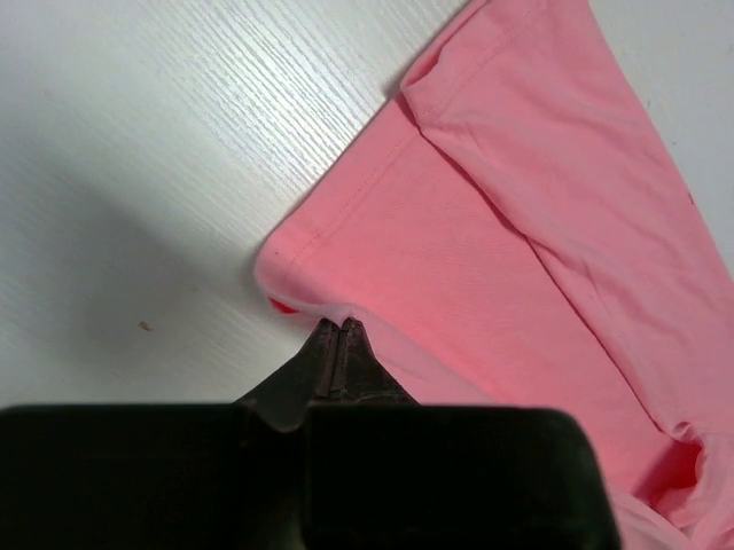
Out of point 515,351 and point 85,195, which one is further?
point 515,351

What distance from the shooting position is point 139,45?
0.601 ft

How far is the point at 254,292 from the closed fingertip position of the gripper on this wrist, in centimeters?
9.4

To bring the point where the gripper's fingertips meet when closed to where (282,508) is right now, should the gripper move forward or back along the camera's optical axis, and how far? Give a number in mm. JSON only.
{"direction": "back", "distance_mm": 92}

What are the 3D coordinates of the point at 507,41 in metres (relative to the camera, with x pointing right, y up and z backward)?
(0.078, 0.125, -0.234)

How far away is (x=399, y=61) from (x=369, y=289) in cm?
11.7

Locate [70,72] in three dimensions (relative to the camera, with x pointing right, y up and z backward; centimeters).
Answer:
(-11.5, 8.3, -17.8)

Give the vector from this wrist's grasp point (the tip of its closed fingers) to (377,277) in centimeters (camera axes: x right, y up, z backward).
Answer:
(1.6, 1.8, -10.0)

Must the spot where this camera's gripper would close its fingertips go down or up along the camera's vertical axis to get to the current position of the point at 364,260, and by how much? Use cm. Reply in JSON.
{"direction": "up", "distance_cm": 2.7}

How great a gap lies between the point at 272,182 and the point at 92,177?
0.253 feet

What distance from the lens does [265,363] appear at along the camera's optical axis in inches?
9.56

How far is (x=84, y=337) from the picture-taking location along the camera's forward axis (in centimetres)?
20.9

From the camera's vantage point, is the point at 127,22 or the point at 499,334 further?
the point at 499,334

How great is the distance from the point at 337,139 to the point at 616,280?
22.1 centimetres

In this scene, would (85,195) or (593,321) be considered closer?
(85,195)

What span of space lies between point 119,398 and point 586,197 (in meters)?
0.29

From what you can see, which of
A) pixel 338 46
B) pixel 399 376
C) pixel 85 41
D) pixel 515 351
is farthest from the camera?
pixel 515 351

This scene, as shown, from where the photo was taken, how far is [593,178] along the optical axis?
10.97 inches

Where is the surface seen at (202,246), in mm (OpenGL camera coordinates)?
(-74, 16, -215)

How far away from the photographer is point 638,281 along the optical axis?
1.044 ft

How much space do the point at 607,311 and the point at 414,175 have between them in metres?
0.18

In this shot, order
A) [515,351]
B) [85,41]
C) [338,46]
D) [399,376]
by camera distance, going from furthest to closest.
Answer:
[515,351] → [399,376] → [338,46] → [85,41]

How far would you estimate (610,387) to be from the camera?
342 millimetres

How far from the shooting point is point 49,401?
0.21 metres

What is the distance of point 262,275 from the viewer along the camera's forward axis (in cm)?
22.8

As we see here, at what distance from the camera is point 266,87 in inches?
8.01

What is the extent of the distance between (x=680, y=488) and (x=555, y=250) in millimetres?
290
